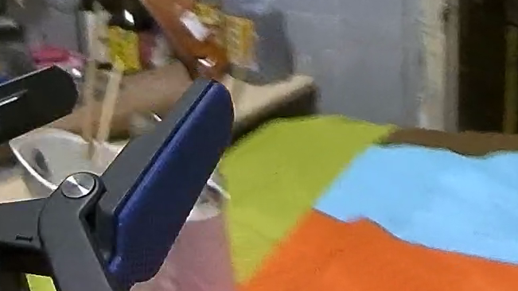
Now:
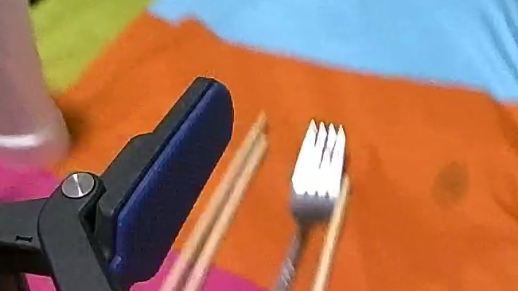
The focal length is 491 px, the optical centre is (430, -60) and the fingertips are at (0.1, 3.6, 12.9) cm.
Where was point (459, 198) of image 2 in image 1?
out of view
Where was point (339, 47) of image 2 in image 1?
[516, 245]
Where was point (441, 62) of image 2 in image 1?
out of view
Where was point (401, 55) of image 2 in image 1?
out of view
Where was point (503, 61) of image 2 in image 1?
out of view
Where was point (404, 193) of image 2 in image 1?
out of view
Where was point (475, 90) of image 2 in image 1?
out of view
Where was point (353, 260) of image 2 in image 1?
out of view
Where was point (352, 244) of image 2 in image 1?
out of view
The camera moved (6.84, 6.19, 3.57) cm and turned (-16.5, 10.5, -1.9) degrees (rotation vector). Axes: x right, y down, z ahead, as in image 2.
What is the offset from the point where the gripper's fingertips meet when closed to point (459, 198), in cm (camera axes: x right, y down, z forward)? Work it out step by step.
In image 1: out of view, so can't triangulate
Depth by eye ≈ 24.4 cm
Right of the camera ≈ 1.6 cm
Down from the camera ≈ 14.3 cm
From the fingertips = (right, down, depth) − fingertips = (1.6, 14.3, 24.4) − (0.1, 3.6, 12.9) = (1.5, 10.7, 11.5) cm
Between the fingers? no
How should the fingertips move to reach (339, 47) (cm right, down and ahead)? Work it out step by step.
In image 1: (516, 245)
Lens distortion: too large to triangulate
Depth by eye ≈ 38.3 cm
Right of the camera ≈ -7.3 cm
Down from the camera ≈ 8.6 cm
From the fingertips = (right, down, depth) − fingertips = (-7.3, 8.6, 38.3) − (0.1, 3.6, 12.9) = (-7.4, 5.0, 25.4) cm
Between the fingers? no
